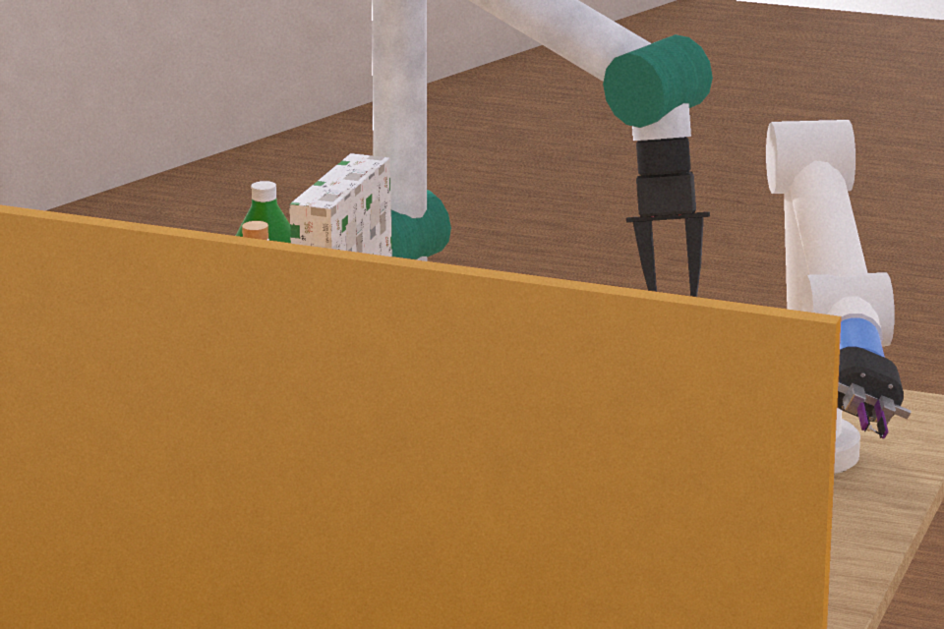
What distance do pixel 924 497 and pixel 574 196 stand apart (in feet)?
10.396

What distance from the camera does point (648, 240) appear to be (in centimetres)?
335.9

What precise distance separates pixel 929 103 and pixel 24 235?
174.68 inches

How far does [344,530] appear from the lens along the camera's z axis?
285.7 centimetres

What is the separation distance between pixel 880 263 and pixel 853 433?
8.744ft

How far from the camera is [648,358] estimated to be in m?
2.655

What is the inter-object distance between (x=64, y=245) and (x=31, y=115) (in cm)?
342.3

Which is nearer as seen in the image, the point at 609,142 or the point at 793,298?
the point at 793,298

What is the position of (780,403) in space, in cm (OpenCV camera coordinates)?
(29.3, 8.5, 262.1)

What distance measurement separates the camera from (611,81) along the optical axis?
3.330 metres

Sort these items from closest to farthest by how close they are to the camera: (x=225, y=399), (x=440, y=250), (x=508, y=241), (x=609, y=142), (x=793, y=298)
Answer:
(x=225, y=399) < (x=793, y=298) < (x=440, y=250) < (x=508, y=241) < (x=609, y=142)

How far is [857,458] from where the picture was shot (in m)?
3.334

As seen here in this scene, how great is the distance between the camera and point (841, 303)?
315.5 cm

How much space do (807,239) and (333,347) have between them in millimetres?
710

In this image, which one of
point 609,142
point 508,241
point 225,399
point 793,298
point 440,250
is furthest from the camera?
point 609,142

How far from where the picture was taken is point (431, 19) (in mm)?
7117

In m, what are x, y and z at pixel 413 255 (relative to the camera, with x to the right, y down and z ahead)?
(-0.076, -0.078, 3.597)

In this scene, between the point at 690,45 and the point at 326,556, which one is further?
the point at 690,45

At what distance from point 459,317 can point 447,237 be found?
934 mm

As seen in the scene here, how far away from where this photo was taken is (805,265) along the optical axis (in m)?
3.278

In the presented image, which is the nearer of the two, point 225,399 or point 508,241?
point 225,399

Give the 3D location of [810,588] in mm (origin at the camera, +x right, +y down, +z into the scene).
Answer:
(329, 266, 2682)

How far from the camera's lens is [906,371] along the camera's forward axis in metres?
5.421
